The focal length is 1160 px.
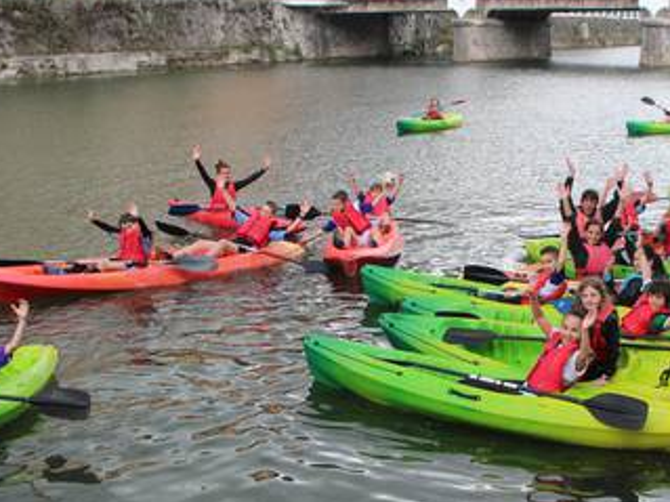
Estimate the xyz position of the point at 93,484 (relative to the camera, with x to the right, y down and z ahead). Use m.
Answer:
(-1.97, 1.92, 9.74)

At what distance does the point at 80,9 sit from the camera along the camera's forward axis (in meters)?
51.9

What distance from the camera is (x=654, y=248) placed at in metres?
14.0

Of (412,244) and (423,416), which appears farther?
(412,244)

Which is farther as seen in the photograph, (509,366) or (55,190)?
(55,190)

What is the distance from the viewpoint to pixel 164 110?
124ft

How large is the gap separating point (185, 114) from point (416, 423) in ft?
89.1

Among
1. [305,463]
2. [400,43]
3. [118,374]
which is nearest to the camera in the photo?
[305,463]

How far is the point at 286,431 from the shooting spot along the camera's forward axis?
35.3 ft

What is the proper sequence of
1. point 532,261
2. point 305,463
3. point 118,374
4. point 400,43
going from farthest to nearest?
point 400,43 > point 532,261 > point 118,374 > point 305,463

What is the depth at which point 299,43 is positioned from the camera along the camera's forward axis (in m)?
65.1

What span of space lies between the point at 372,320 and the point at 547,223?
693 cm

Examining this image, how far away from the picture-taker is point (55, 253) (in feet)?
60.9

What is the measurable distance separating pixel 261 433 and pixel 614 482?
3268mm

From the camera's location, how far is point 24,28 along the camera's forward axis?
49.3m

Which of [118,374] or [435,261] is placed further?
[435,261]

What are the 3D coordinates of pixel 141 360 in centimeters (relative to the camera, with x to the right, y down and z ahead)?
(-210, 121, 1301)

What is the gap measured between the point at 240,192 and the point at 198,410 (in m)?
13.2

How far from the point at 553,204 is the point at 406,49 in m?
52.8

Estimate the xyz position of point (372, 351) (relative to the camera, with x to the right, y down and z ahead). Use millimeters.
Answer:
(374, 990, 11382)

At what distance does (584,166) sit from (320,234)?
35.1 ft

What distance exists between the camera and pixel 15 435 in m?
10.8

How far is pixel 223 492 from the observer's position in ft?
31.2
